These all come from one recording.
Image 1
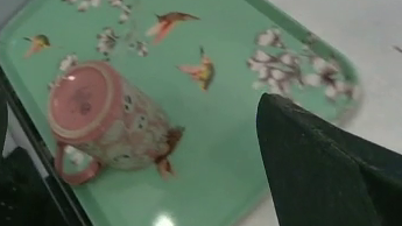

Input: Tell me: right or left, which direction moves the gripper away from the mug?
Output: right
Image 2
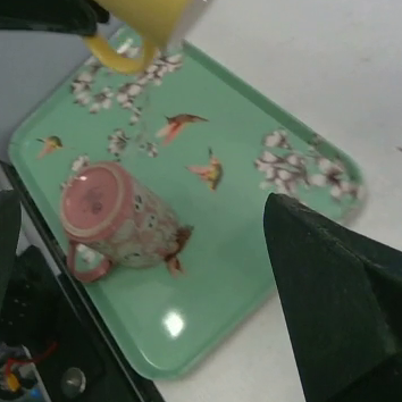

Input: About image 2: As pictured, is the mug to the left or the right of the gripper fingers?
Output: left
